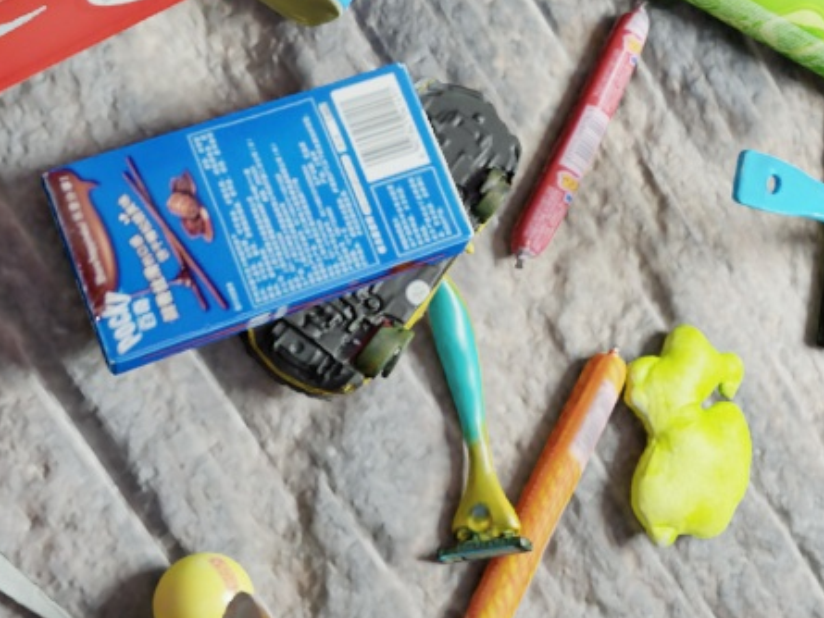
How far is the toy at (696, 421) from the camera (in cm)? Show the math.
Opposite edges: (684, 324), (696, 538)
Real size parallel to the image plane ~ 10.6 cm
Apparent size = sqrt((696 - 684)**2 + (538 - 324)**2) = 214 px
Focal length ~ 1700 px
Depth = focal length * real size / apparent size = 1700 * 10.6 / 214 = 84.2 cm
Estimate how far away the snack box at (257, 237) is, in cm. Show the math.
Opposite edges: (75, 275), (439, 147)
Real size parallel to the image plane ~ 15.9 cm
Apparent size = sqrt((439 - 75)**2 + (275 - 147)**2) = 386 px
Depth = focal length * real size / apparent size = 1700 * 15.9 / 386 = 70.0 cm
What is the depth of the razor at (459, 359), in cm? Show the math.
Opposite edges: (448, 277), (457, 562)
Real size parallel to the image plane ~ 13.0 cm
Apparent size = sqrt((457 - 448)**2 + (562 - 277)**2) = 285 px
Depth = focal length * real size / apparent size = 1700 * 13.0 / 285 = 77.5 cm
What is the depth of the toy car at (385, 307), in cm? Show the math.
Opposite edges: (491, 103), (291, 388)
Real size parallel to the image plane ~ 15.3 cm
Apparent size = sqrt((491 - 291)**2 + (388 - 103)**2) = 348 px
Depth = focal length * real size / apparent size = 1700 * 15.3 / 348 = 74.7 cm
